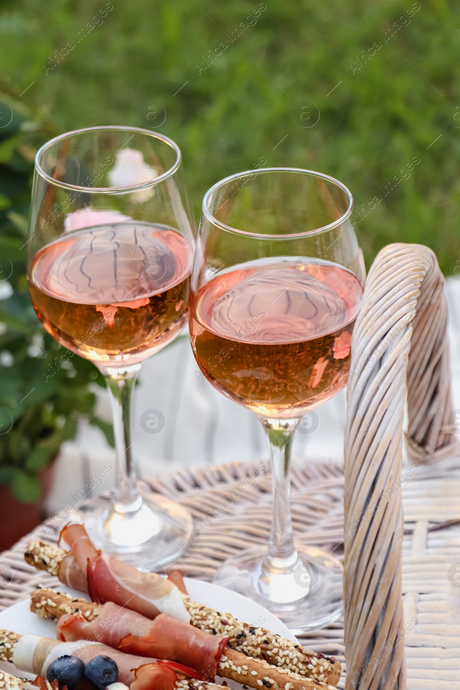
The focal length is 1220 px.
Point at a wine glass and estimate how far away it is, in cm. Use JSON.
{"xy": [279, 350], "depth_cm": 51.4}
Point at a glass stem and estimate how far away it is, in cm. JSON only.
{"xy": [281, 501], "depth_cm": 59.1}
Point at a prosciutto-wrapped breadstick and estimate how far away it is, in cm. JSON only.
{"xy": [196, 611], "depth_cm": 53.0}
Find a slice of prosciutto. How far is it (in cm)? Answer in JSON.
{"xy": [147, 637], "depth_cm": 51.4}
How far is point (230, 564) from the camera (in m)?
0.622
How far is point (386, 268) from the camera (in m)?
0.505
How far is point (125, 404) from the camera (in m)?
0.647
